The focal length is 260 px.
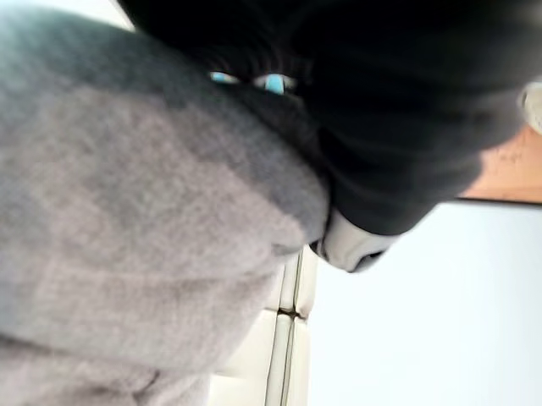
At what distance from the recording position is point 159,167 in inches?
2.45

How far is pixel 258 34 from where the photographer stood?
0.06 meters

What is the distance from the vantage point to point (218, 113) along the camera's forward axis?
2.58 inches

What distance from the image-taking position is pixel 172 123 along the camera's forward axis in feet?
0.20

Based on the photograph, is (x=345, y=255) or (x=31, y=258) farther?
(x=345, y=255)

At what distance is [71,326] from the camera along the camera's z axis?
6.5cm

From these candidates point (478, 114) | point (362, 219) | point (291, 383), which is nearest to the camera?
point (478, 114)

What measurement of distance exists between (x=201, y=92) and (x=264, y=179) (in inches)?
1.08

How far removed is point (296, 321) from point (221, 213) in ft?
3.02

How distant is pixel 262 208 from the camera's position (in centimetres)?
7.5

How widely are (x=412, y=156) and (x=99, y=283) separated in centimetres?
8.4

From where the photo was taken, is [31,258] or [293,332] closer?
[31,258]

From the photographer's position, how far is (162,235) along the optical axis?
66mm

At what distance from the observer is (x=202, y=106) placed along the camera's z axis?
6.4 cm

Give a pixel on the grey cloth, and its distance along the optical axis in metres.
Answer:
(145, 229), 0.064 metres

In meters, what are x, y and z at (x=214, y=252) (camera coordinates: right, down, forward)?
(-0.018, 0.012, 0.072)

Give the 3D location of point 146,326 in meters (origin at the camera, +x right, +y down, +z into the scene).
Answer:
(-0.038, 0.033, 0.073)
